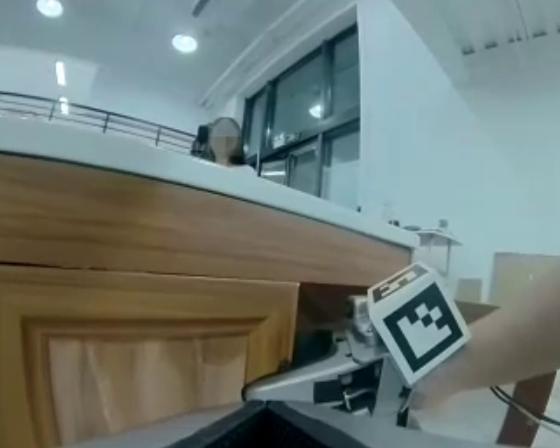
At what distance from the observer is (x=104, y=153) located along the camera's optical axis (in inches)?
6.74

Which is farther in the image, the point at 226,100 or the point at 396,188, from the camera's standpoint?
the point at 226,100

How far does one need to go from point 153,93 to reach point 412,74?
528.1 cm

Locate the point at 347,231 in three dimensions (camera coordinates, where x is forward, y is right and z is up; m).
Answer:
(0.339, 0.087, -0.009)

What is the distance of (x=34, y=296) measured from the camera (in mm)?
134

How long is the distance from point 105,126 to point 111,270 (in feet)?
20.552

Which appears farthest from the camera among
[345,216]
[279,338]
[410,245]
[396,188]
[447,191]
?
[396,188]

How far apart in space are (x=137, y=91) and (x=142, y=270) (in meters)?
6.660

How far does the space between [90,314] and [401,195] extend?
2.892 m

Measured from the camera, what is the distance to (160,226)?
0.640 ft

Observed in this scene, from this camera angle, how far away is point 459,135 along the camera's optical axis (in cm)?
227.3

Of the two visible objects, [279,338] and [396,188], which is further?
[396,188]

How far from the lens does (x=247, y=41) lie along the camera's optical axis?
16.189 feet

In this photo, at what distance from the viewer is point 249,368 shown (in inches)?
9.29

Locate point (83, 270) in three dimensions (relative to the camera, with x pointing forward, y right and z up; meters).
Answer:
(0.157, -0.139, -0.029)

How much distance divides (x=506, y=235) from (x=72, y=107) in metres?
7.073

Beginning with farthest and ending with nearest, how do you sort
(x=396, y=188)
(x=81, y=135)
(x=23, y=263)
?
(x=396, y=188) → (x=81, y=135) → (x=23, y=263)

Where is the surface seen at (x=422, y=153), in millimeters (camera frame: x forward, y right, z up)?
(2547, 1435, 748)

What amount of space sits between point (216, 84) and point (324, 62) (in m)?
2.631

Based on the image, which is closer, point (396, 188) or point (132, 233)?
point (132, 233)

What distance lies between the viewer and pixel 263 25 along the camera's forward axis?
4.567m

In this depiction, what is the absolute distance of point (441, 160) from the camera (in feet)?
7.823

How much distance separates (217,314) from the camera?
221mm
